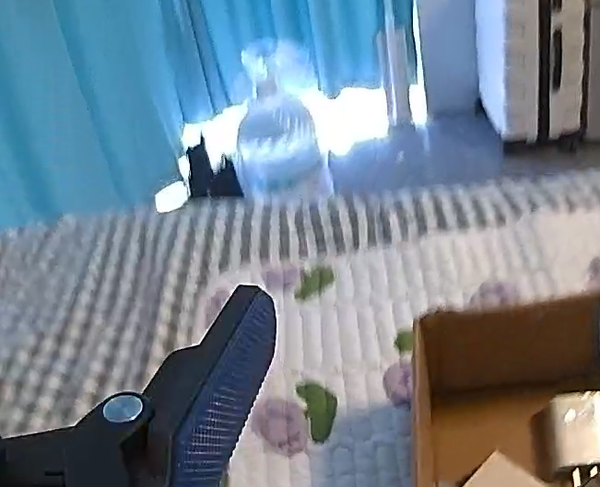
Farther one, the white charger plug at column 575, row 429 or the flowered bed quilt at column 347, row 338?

the flowered bed quilt

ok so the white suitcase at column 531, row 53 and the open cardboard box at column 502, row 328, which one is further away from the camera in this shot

the white suitcase

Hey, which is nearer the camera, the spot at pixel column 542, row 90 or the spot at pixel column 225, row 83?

the spot at pixel column 542, row 90

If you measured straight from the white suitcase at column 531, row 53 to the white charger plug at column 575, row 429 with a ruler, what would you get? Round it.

149 cm

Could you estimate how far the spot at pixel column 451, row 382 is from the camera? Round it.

38 cm

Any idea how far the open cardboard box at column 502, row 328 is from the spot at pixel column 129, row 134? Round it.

154 cm

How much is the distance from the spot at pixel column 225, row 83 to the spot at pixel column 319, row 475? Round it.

205 cm

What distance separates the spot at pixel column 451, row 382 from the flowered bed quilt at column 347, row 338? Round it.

10 cm

